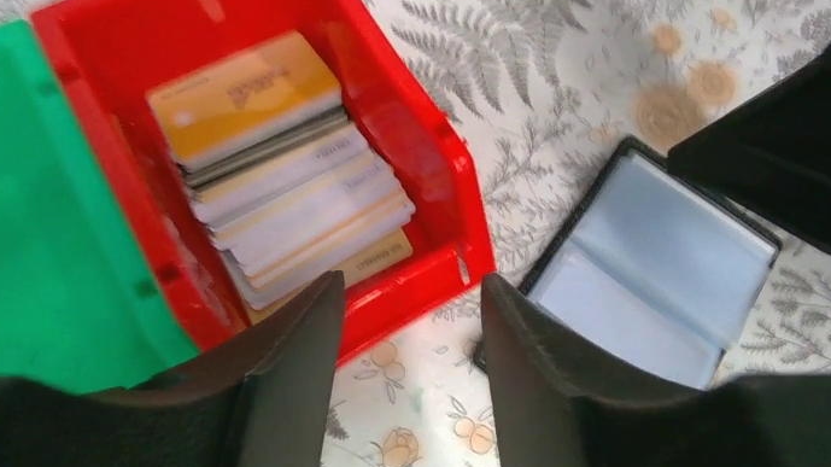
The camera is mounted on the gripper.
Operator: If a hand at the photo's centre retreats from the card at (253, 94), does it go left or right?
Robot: right
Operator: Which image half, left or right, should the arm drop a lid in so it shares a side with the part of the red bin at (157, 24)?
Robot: left
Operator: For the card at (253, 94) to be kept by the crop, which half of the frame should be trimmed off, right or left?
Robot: right
